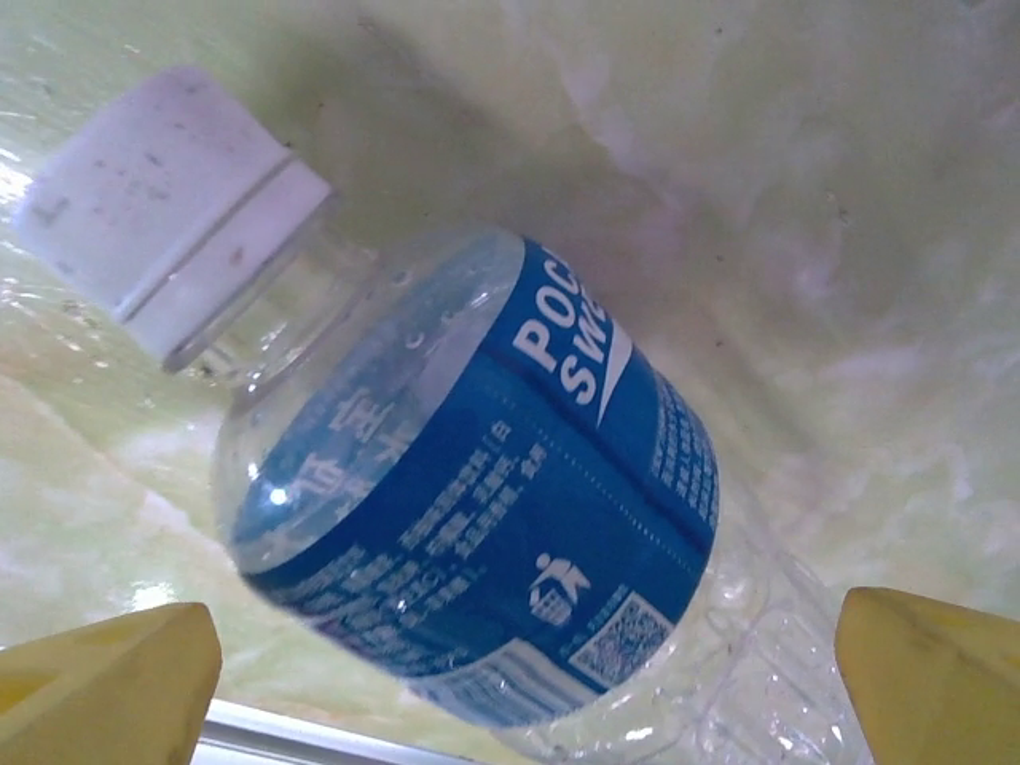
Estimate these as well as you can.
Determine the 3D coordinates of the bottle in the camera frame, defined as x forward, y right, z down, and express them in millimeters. [66, -5, 10]
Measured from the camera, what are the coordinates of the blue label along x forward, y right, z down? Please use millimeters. [70, 1, 20]
